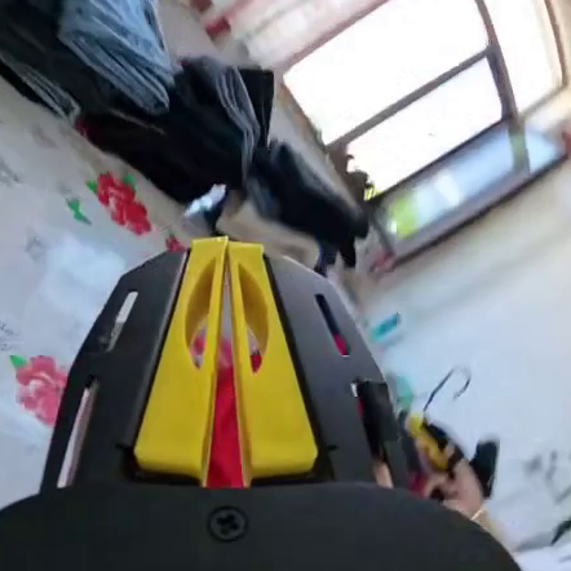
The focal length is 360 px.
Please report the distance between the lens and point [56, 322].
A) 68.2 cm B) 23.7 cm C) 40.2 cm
C
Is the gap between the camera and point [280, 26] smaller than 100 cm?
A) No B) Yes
A
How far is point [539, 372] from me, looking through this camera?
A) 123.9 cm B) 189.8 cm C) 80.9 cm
B
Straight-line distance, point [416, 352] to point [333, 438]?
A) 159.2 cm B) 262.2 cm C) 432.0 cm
B
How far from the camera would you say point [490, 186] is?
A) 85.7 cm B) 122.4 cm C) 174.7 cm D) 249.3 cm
D
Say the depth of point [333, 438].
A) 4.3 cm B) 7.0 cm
B
